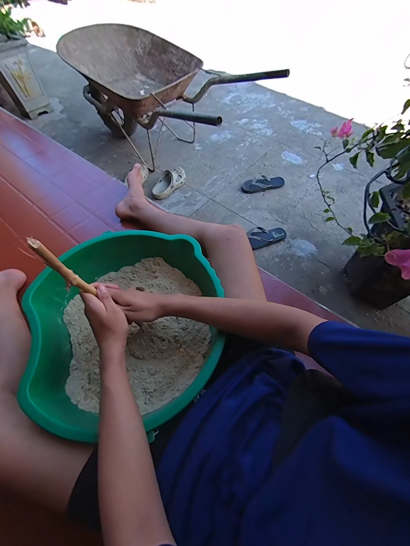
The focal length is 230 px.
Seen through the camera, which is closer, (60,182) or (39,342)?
(39,342)

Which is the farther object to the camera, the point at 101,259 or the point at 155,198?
the point at 155,198

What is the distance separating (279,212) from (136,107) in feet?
2.999

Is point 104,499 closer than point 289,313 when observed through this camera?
Yes

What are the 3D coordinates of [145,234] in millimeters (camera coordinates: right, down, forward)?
(-157, -103, 616)

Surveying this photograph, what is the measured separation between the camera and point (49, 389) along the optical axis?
1.514 feet

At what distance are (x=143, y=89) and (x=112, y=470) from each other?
179.1 cm

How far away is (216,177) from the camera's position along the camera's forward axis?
4.910 ft

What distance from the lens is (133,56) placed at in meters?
1.498

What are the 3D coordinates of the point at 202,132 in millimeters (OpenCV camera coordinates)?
(-21, -1034, 1718)

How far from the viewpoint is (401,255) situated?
386 millimetres

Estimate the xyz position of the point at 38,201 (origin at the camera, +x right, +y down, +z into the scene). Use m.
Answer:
(-0.729, -0.313, 1.023)

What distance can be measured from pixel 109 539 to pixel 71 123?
101.49 inches

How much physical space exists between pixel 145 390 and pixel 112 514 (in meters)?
0.227

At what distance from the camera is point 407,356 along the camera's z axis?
0.872 ft

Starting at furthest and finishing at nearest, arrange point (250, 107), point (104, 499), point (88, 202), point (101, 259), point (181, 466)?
point (250, 107), point (88, 202), point (101, 259), point (181, 466), point (104, 499)

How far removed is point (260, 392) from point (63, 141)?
93.14 inches

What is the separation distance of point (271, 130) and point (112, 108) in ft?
3.787

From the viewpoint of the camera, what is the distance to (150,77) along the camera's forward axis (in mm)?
1491

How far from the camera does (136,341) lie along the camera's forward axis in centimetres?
56.7

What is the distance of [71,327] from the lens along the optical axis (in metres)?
0.597

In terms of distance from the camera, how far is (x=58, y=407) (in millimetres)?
446

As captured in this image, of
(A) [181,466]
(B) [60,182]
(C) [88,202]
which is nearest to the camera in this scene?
(A) [181,466]
